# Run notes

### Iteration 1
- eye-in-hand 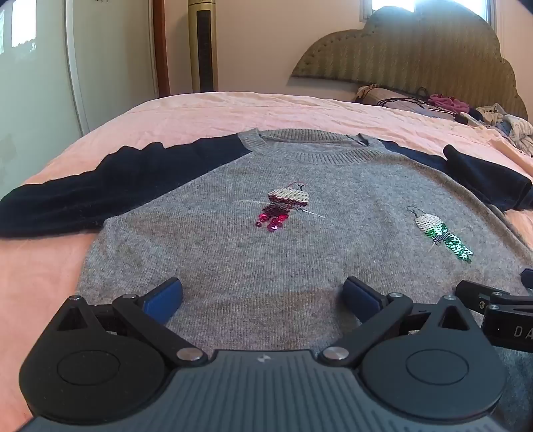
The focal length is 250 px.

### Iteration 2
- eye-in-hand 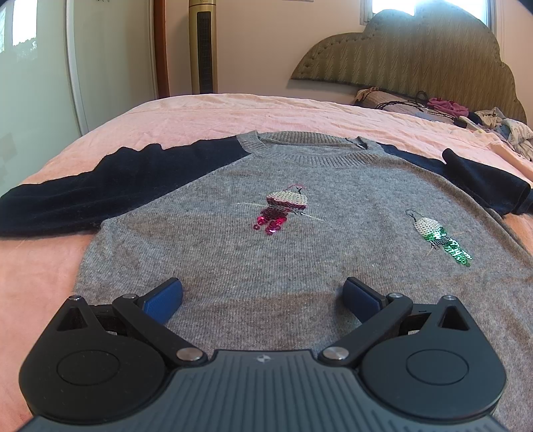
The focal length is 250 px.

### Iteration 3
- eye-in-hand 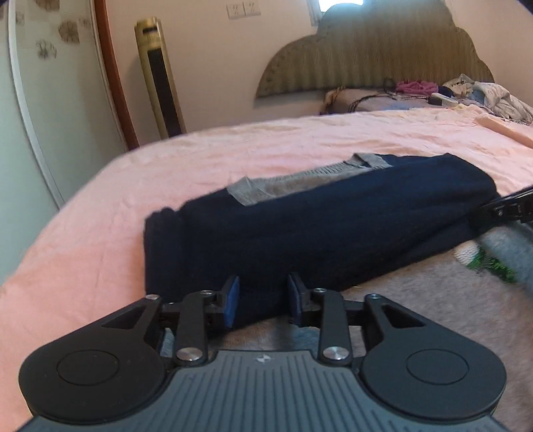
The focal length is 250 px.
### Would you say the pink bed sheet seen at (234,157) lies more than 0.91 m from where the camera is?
Nope

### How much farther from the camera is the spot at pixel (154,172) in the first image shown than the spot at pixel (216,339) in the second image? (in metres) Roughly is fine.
0.12

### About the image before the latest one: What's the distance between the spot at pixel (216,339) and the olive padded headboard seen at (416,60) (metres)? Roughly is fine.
1.68

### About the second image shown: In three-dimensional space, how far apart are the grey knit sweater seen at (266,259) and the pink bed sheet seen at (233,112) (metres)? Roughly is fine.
0.38

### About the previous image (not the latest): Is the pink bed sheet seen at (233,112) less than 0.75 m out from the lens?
Yep

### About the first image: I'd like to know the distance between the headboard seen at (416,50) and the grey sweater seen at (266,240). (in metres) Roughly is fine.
1.61

